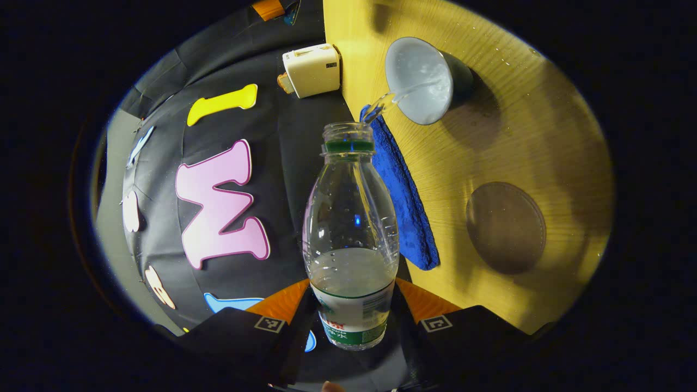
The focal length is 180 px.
Between point (337, 157) and point (442, 169), the object deeper in the scene is point (442, 169).
Between point (483, 176) and the blue cloth at (402, 185), the object deeper in the scene is the blue cloth at (402, 185).
Between point (358, 182) and point (311, 149), the object deeper in the scene is point (311, 149).
Between point (435, 203) and point (220, 265), the object deeper in the scene is point (220, 265).
